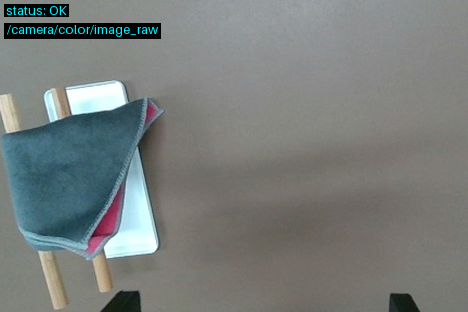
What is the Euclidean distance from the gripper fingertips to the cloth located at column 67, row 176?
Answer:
36.8 cm
